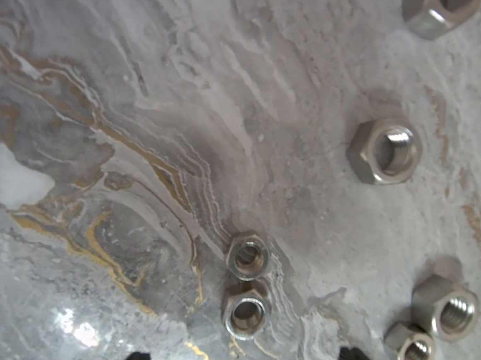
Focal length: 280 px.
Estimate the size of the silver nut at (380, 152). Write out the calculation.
Real size ≈ 2.7 cm
Edge pixels: (348, 157), (421, 146)
Apparent size = √((421 - 348)² + (157 - 146)²) = 74 px
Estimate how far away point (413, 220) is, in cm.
12.5
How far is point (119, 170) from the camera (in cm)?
10.3
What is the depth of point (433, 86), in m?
0.117
